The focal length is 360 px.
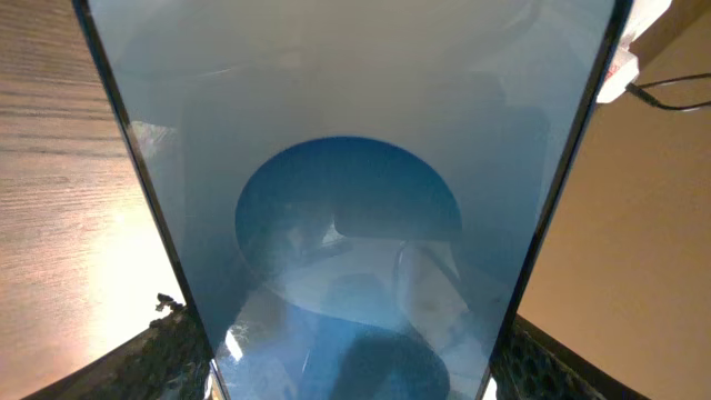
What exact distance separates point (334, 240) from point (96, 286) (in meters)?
0.214

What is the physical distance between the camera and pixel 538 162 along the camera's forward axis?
0.209ft

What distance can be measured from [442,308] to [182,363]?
5.9 cm

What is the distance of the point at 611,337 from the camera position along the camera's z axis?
26.58 inches

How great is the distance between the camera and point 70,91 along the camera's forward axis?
0.416ft

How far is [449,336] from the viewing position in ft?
0.279

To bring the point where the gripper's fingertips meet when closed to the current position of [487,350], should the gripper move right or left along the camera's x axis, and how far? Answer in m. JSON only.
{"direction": "right", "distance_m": 0.032}

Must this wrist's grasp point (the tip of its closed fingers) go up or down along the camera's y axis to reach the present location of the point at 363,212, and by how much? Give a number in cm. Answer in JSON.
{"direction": "up", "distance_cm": 3.1}

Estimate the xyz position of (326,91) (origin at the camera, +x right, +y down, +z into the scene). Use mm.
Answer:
(-5, -19, 62)

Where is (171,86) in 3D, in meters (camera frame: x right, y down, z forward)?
(-0.031, -0.019, 0.061)

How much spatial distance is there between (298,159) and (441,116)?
0.027 meters

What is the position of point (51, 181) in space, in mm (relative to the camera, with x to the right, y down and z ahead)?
(-127, -8, 148)

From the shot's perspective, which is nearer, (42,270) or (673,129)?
(42,270)

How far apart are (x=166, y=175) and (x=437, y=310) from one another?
0.063 meters

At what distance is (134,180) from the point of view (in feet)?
0.568

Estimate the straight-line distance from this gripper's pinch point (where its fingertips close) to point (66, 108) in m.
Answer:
0.129

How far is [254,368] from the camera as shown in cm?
9.3

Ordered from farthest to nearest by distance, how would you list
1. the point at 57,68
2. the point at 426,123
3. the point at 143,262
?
the point at 143,262 > the point at 57,68 > the point at 426,123

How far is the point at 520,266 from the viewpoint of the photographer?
0.241 ft

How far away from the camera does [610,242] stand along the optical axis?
0.676 metres

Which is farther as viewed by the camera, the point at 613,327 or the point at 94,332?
the point at 613,327

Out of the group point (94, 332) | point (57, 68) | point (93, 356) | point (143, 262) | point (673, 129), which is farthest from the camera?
point (673, 129)

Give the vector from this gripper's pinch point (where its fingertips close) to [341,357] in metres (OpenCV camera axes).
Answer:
(-0.003, 0.006, -0.004)

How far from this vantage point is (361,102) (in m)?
0.062

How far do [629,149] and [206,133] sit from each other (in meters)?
0.806

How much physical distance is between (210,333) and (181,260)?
21 millimetres

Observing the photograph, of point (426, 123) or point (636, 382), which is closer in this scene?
point (426, 123)
